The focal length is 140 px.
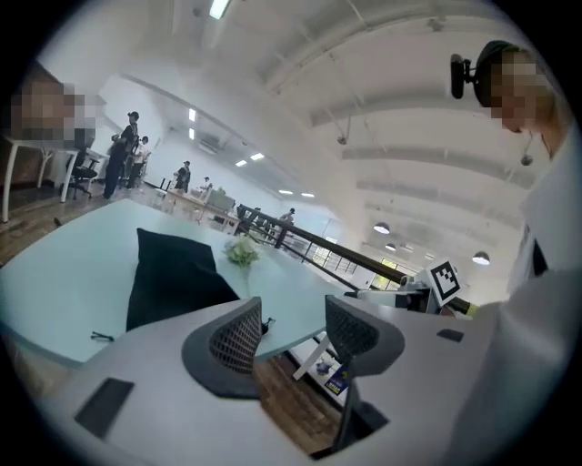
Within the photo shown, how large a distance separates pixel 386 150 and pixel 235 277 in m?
4.15

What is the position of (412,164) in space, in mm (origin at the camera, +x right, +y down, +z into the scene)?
(3109, -1760, 2654)

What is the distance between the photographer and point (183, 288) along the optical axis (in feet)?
0.74

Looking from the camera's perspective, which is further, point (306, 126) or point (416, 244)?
point (416, 244)

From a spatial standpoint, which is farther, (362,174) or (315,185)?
(362,174)

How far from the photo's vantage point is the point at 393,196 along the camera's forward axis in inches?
163.71

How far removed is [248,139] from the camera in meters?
2.21

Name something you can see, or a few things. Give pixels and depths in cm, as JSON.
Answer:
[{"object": "black railing", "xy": [327, 245], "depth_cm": 110.2}]

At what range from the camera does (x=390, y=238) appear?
18.331 feet

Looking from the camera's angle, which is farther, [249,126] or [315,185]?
[315,185]

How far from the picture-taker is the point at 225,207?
210.0cm

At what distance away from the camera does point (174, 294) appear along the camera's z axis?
198 millimetres

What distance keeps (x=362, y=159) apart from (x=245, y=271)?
4.17m

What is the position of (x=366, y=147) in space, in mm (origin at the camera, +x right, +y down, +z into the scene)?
(1991, -2246, 3050)

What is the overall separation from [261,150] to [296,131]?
105.5 cm

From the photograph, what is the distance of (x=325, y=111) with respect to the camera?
97.16 inches

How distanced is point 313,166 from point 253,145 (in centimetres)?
168.4

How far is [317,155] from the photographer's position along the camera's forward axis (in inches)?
133.26
